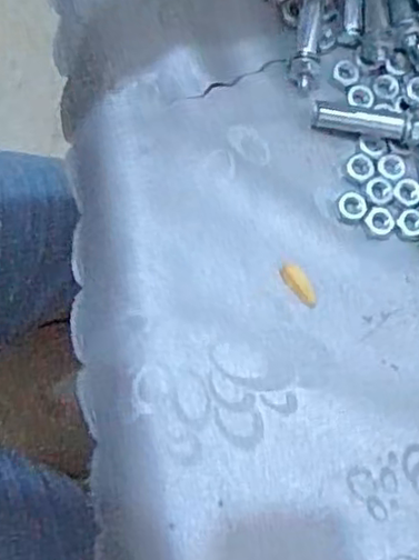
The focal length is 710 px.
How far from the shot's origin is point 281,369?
12.00 inches

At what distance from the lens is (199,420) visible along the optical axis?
0.298m

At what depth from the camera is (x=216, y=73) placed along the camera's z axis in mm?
323

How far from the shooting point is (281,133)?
0.320 meters

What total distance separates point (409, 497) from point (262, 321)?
9.4cm

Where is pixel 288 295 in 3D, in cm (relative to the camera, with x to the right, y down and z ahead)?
(3.4, 0.6, 30.9)

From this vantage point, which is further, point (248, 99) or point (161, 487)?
point (248, 99)

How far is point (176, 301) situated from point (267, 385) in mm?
52

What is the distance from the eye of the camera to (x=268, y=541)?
293mm

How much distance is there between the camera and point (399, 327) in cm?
31.4

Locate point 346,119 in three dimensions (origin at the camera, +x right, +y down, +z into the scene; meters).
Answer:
(0.062, -0.073, 0.318)

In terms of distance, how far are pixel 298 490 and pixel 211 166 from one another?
5.60 inches

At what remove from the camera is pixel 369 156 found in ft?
1.058

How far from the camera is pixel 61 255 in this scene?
55.4cm

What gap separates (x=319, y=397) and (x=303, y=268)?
0.181 ft

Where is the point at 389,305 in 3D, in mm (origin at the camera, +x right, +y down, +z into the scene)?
(79, 11, 315)

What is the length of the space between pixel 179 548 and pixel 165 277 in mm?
109

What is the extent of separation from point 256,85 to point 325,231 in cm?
7.5

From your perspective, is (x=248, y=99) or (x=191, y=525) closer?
(x=191, y=525)

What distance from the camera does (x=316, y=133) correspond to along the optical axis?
0.324 meters

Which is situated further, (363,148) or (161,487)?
(363,148)
